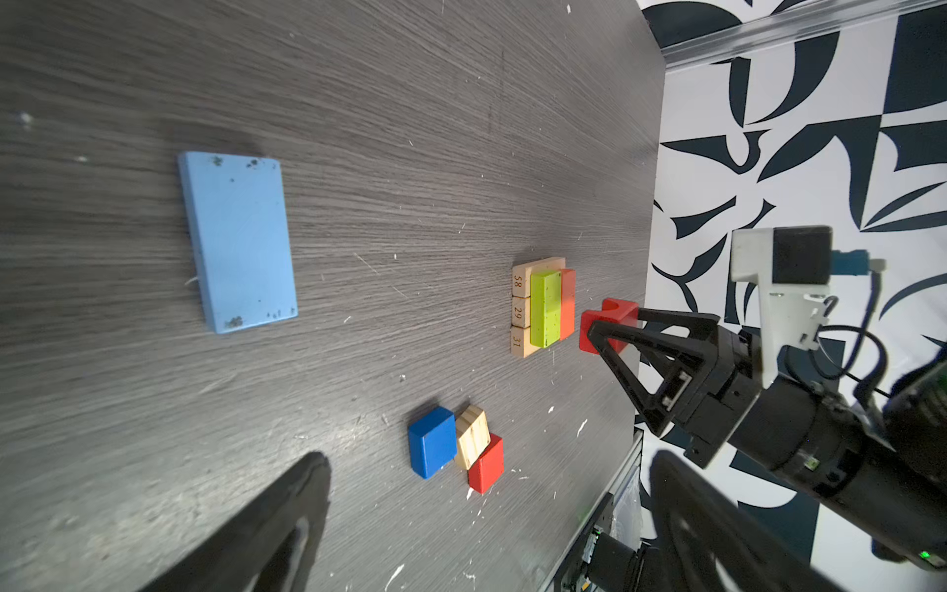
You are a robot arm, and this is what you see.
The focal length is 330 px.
The blue cube at (x=432, y=436) is roughly 3.2 cm across.
Between the light blue plank at (x=235, y=202) and the red arch block at (x=619, y=311), the nearer to the camera turns out to be the light blue plank.
Between the light blue plank at (x=235, y=202) and the blue cube at (x=432, y=436), the distance is 15.9 cm.
